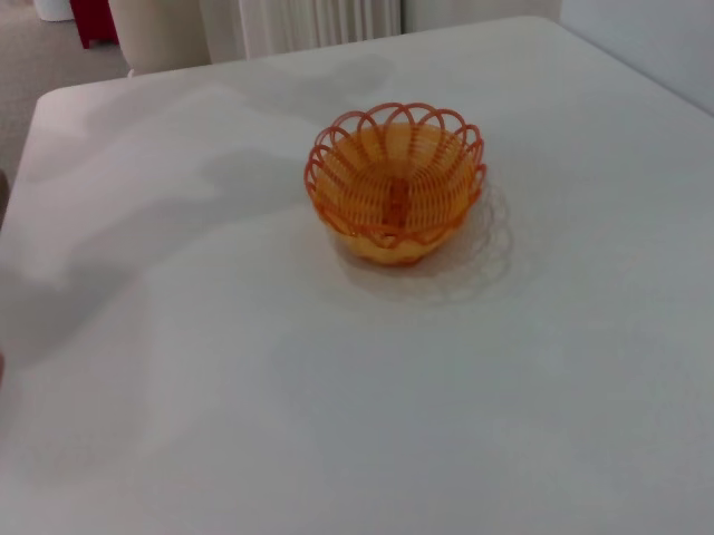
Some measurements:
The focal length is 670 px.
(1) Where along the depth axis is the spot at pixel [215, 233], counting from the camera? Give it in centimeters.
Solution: 49.5 cm
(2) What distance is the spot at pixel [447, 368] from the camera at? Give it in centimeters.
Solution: 37.4 cm
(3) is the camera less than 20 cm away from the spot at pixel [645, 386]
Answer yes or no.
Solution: no
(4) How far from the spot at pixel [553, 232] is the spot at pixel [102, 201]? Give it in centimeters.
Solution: 34.8 cm
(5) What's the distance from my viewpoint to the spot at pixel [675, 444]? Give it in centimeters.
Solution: 32.6 cm
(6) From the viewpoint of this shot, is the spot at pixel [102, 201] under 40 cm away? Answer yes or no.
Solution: no
